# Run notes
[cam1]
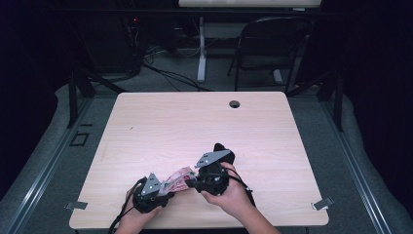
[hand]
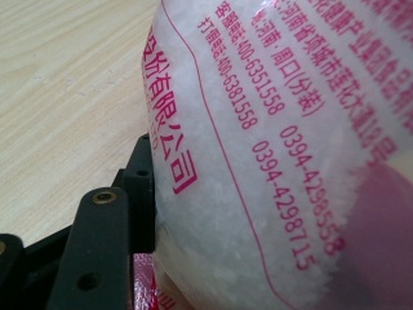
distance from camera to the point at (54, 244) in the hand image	68 millimeters
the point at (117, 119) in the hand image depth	142 millimeters
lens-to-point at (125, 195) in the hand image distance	76 millimeters
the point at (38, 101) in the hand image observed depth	147 millimeters
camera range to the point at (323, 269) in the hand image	51 millimeters
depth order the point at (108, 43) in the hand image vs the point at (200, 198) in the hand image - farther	the point at (108, 43) in the hand image
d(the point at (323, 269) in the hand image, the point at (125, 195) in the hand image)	51 millimeters
